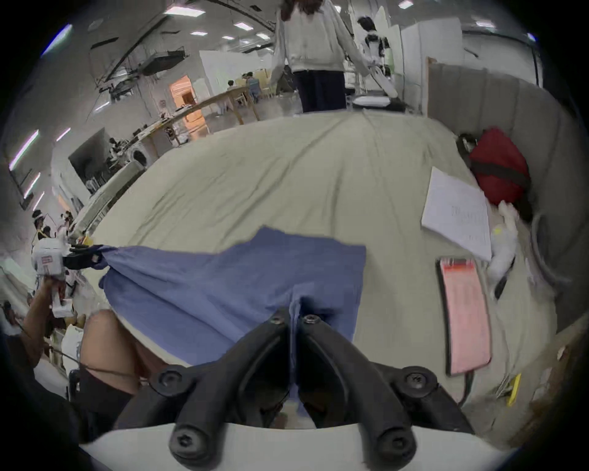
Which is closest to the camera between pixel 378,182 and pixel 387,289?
Pixel 387,289 is nearer the lens.
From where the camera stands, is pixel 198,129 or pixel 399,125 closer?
I'd say pixel 399,125.
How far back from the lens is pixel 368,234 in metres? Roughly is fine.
0.25 meters, roughly.
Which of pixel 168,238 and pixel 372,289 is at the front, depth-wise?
Pixel 372,289, by the look of it.
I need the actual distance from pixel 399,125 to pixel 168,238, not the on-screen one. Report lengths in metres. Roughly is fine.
Just about 0.88 meters.
